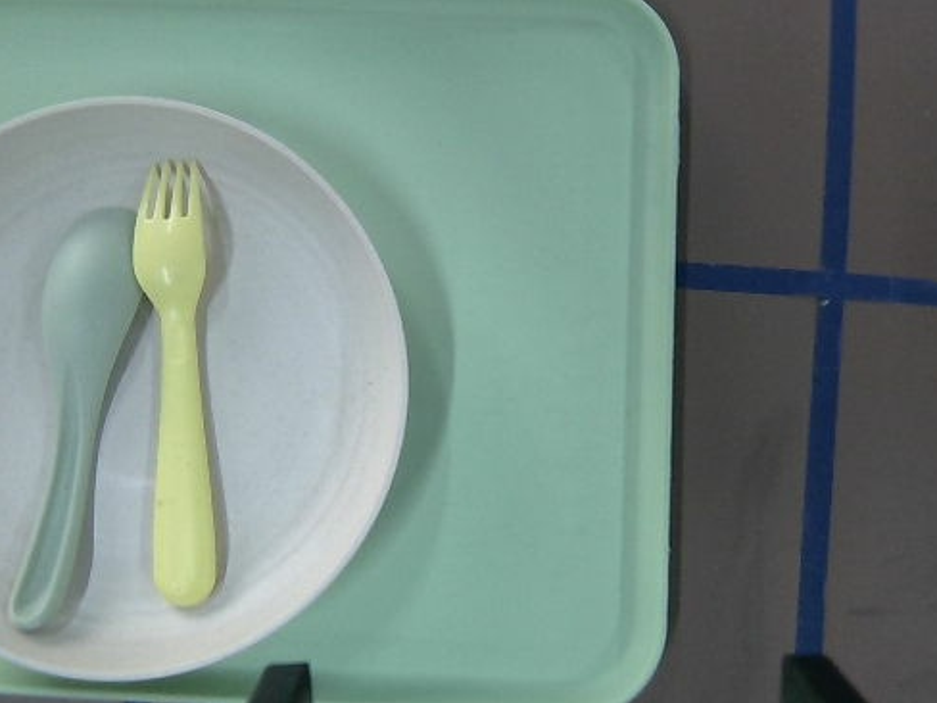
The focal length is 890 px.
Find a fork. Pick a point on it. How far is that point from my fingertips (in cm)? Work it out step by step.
Where the fingertips would meet: pixel (542, 691), depth ≈ 16.0 cm
Fork: pixel (183, 425), depth ≈ 31.6 cm
Ahead = object depth - fingertip depth = 31.6 - 16.0 = 15.6 cm
Right of the fingertips ≈ -11.6 cm
Down from the fingertips ≈ -3.8 cm
Straight-line distance = sqrt(ahead^2 + right^2 + down^2) = sqrt(15.6^2 + (-11.6)^2 + (-3.8)^2) = 19.8 cm
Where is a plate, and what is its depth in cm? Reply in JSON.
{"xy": [310, 348], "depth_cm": 32.5}
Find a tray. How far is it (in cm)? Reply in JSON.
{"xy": [530, 290], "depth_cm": 33.1}
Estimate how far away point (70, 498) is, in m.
0.320
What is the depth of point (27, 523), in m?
0.323
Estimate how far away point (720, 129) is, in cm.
33.4
